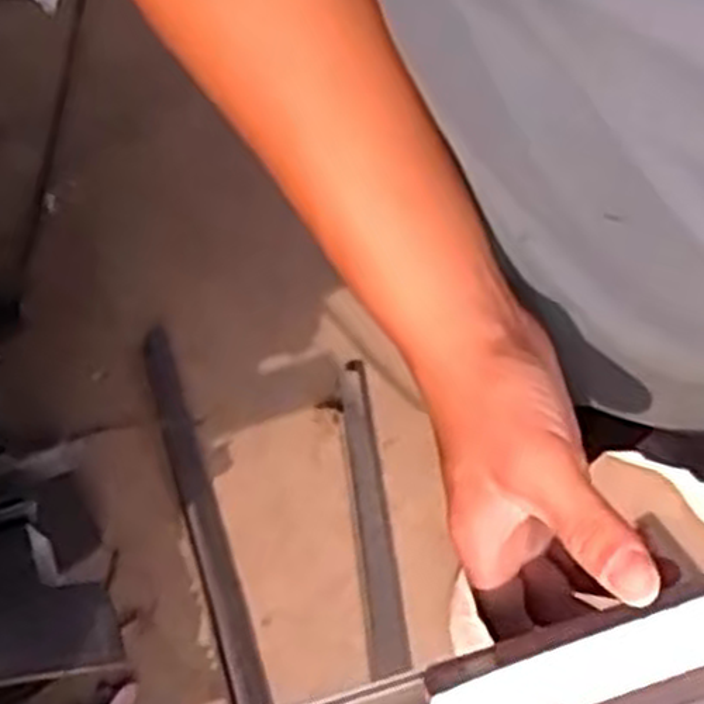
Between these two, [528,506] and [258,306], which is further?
[258,306]

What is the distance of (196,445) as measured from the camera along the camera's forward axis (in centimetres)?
145.9

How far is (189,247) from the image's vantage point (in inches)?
62.97

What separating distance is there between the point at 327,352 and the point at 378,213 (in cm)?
108.8

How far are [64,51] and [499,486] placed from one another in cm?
150.2

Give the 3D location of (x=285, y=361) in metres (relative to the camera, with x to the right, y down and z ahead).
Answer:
(-0.095, 0.013, 1.518)

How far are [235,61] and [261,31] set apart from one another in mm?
15

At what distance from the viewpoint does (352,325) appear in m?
1.542

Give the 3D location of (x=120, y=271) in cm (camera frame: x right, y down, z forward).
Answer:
(-33.8, -11.7, 158.1)

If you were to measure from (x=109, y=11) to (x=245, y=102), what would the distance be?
1465 mm

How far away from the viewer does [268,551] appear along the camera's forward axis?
141.3 centimetres

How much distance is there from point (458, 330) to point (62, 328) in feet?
3.901

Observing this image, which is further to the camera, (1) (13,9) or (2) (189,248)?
(1) (13,9)

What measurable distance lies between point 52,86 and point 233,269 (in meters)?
0.438

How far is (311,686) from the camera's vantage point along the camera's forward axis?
134.2 centimetres

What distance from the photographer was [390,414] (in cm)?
148.3

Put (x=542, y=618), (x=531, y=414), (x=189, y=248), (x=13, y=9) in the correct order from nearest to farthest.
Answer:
(x=531, y=414), (x=542, y=618), (x=189, y=248), (x=13, y=9)

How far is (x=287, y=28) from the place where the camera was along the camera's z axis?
1.405 ft

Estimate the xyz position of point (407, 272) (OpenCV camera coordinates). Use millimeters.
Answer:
(22, -32, 442)

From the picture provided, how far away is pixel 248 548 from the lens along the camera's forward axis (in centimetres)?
141.1

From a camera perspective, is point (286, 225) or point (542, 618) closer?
point (542, 618)

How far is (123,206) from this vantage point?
1633mm

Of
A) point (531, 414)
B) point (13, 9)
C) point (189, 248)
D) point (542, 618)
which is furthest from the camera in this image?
point (13, 9)
